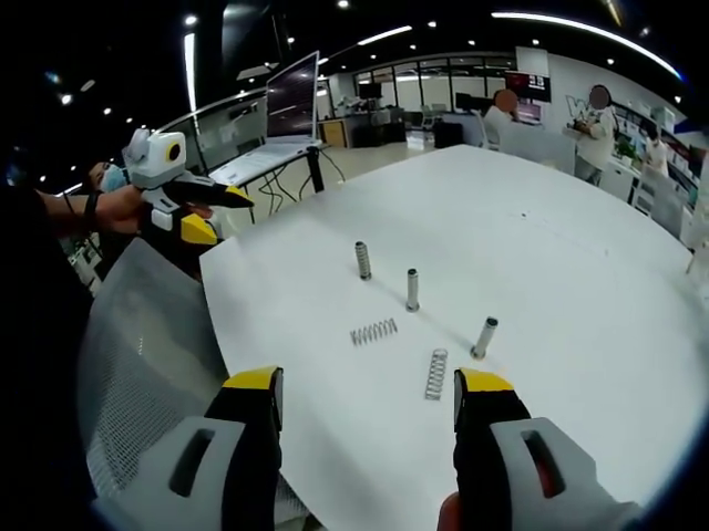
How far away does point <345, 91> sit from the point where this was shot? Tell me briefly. About 181.3 inches.
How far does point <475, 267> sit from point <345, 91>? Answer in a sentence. They're about 245.3 inches apart.
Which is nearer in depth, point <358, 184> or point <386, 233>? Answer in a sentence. The closer one is point <386, 233>.
